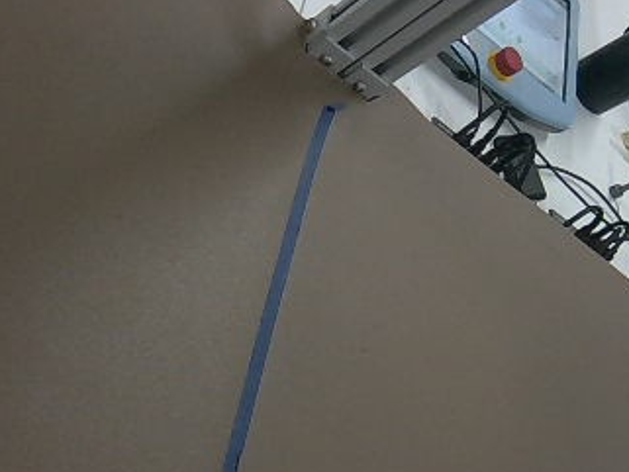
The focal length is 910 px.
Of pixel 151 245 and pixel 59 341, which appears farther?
pixel 151 245

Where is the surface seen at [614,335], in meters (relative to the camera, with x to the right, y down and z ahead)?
(0.259, 0.086, 0.773)

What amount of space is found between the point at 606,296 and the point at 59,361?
0.507 meters

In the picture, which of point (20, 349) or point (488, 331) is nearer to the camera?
point (20, 349)

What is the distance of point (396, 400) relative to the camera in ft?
1.916

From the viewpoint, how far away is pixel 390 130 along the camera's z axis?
67.2cm

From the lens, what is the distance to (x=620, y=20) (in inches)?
48.39

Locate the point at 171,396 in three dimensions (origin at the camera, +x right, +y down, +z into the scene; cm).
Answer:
(-7.5, 8.5, 48.3)

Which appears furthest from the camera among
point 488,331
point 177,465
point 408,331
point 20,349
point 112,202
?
point 488,331

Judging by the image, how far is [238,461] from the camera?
0.494 m

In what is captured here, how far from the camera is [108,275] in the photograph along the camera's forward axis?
485 millimetres

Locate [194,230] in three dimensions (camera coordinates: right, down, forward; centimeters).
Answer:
(-6.9, -0.3, 52.9)

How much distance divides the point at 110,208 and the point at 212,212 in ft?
0.215

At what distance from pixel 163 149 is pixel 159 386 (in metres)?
0.141

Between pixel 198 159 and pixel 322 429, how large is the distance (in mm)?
177

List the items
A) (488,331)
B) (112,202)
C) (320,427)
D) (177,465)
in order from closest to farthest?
(177,465) < (112,202) < (320,427) < (488,331)

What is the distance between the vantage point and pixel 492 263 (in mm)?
698

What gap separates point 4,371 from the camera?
1.419 feet

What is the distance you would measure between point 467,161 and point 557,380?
0.611 ft

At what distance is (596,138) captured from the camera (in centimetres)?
108.4

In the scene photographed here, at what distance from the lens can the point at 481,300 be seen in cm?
67.3

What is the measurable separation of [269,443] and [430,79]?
1.636ft

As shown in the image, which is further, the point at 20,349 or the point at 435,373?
the point at 435,373
